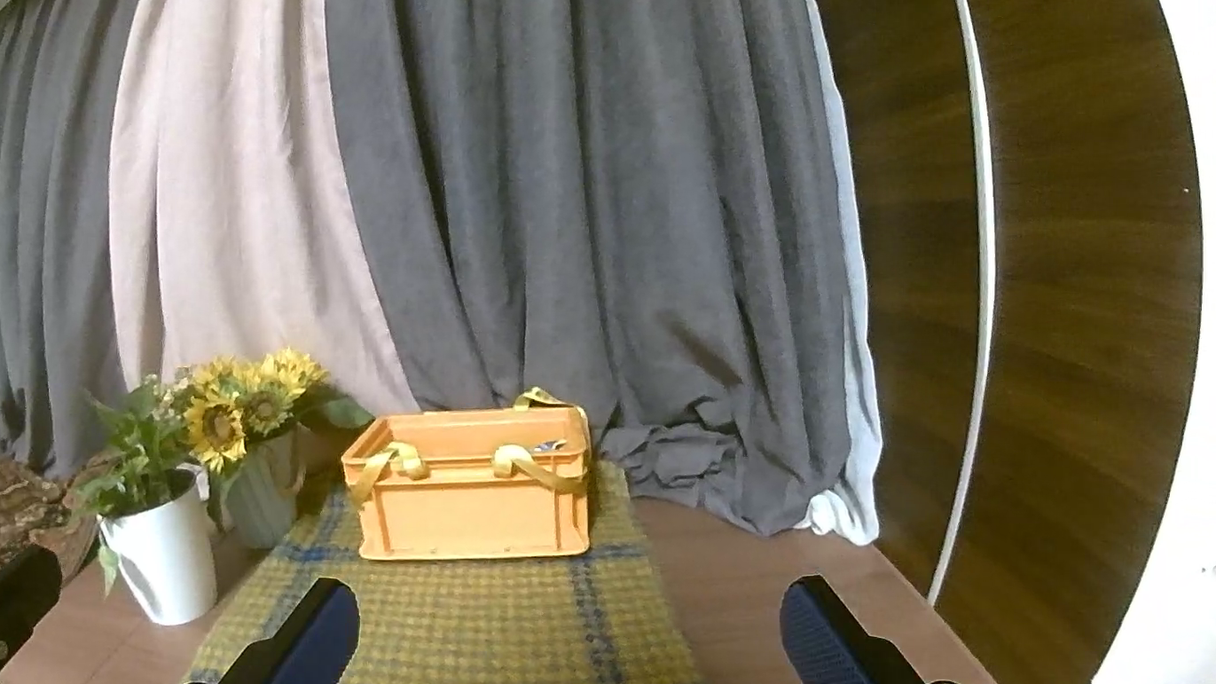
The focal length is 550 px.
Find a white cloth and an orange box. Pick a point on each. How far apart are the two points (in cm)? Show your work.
White cloth: at (237, 247), depth ≈ 68.7 cm
Orange box: at (438, 484), depth ≈ 61.0 cm
Gap across the image ≈ 48.5 cm
Depth gap = 68.7 − 61.0 = 7.7 cm
Straight-line distance = √(gap across the image² + depth gap²) = √(48.5² + 7.7²) = 49.1 cm
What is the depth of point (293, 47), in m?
0.609
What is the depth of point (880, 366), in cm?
59.9
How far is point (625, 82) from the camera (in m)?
0.609
